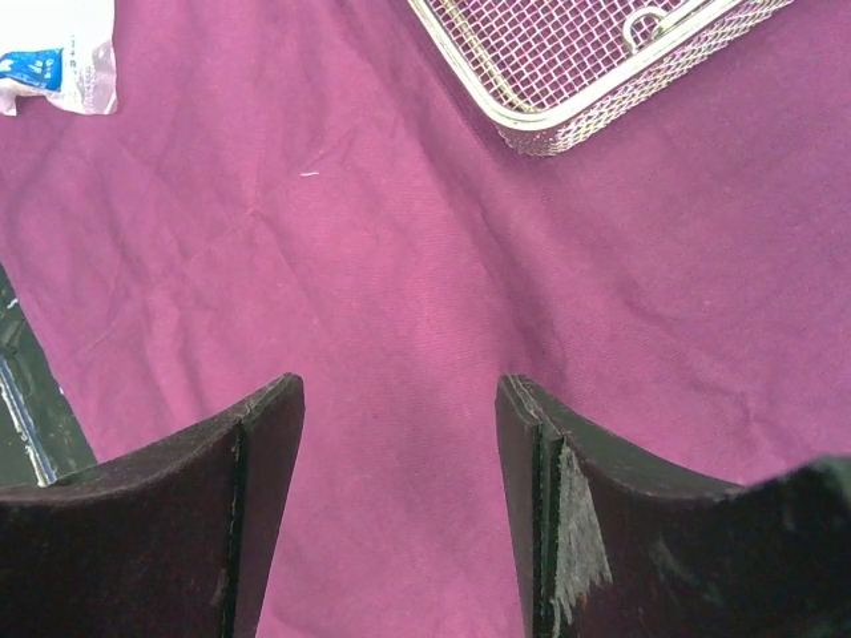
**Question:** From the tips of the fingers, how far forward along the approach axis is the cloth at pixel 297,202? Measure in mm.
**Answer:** 166

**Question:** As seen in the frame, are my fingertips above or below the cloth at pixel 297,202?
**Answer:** below

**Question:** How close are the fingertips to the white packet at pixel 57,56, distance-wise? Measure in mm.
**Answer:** 343

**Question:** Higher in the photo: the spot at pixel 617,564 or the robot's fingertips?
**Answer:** the robot's fingertips

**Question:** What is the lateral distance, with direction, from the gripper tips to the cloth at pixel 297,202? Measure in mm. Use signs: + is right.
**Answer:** -64

